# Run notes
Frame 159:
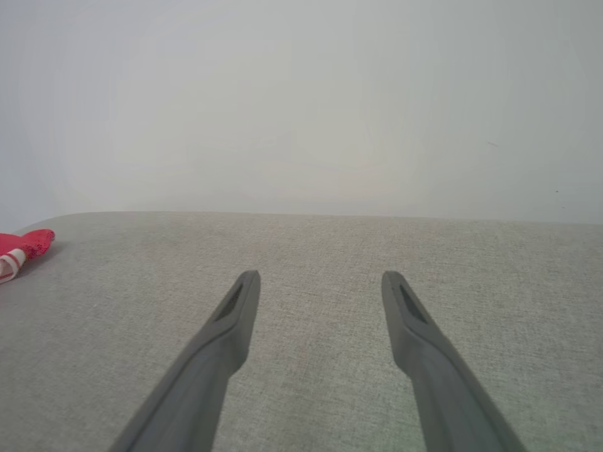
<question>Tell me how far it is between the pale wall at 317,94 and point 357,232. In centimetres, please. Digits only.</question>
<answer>23.9</answer>
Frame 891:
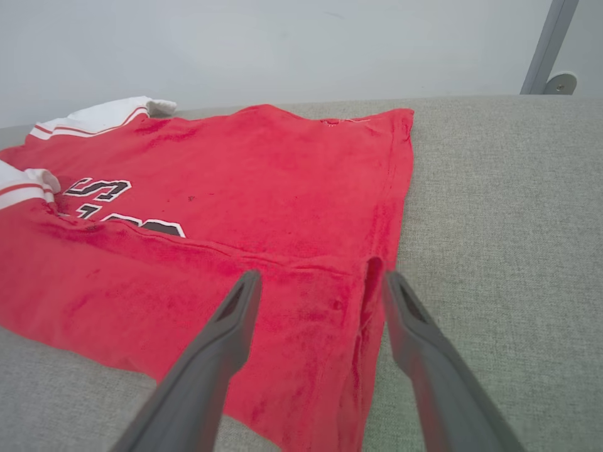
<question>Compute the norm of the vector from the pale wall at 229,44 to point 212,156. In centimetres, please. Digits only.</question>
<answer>25.8</answer>
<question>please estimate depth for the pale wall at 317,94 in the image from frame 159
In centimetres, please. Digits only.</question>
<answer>42.5</answer>
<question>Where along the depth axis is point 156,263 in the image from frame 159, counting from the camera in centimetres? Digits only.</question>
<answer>29.6</answer>
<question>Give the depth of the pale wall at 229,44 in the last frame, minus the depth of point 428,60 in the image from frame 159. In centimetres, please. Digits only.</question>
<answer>8.0</answer>
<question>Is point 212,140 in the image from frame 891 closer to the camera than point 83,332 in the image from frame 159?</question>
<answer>no</answer>
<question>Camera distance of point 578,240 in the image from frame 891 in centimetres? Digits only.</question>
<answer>17.6</answer>
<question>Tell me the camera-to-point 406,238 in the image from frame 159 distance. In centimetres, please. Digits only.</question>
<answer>26.1</answer>
